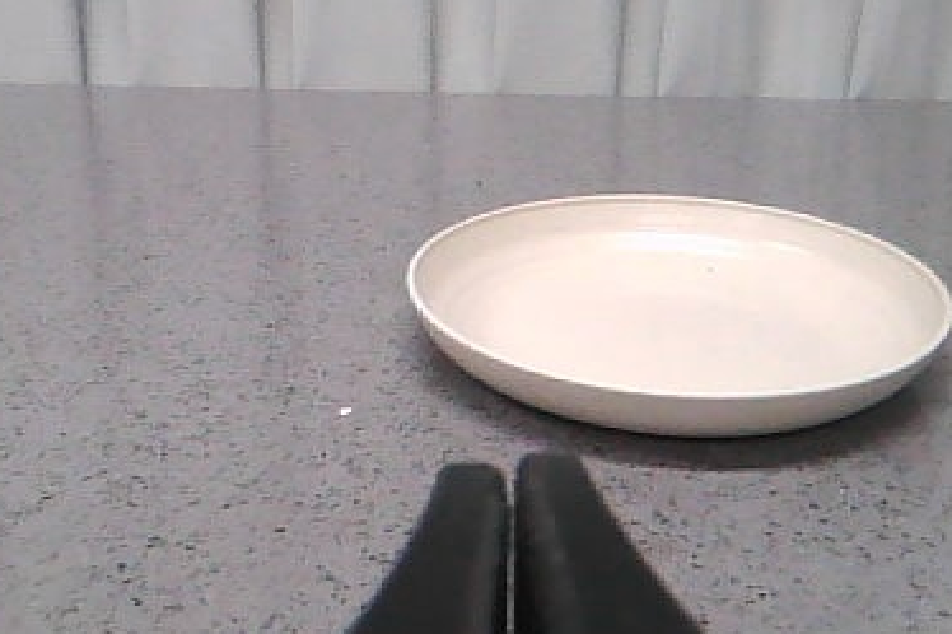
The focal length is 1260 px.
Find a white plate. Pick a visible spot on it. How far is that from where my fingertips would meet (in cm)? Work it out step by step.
Where the fingertips would meet: at (506, 544), depth ≈ 12.0 cm
White plate: at (678, 317), depth ≈ 48.1 cm
Forward = object depth - fingertip depth = 48.1 - 12.0 = 36.1 cm
Right of the fingertips ≈ 6.7 cm
Down from the fingertips ≈ 0.3 cm
Straight-line distance = sqrt(forward^2 + right^2 + down^2) = sqrt(36.1^2 + 6.7^2 + 0.3^2) = 36.7 cm
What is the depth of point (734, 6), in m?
0.859
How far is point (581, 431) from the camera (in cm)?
40.6
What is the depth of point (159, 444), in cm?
40.0
